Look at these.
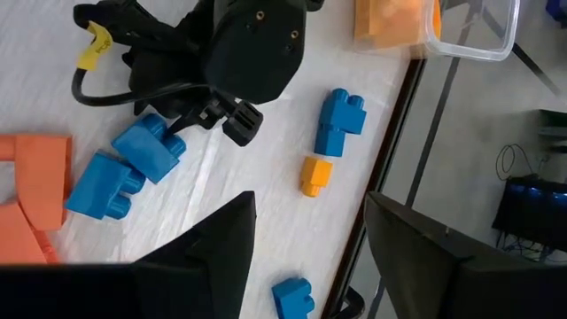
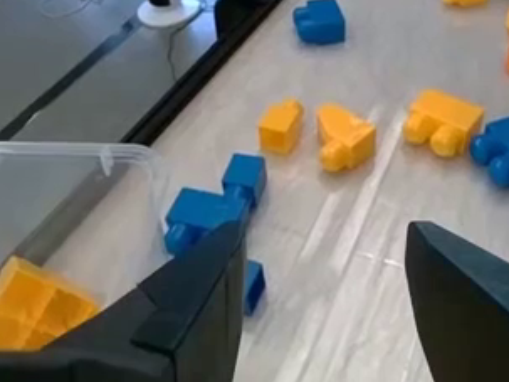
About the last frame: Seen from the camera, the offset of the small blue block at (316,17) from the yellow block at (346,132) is 0.013 meters to the left, 0.152 meters up and 0.160 meters forward.
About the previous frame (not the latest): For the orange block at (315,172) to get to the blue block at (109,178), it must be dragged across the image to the left.
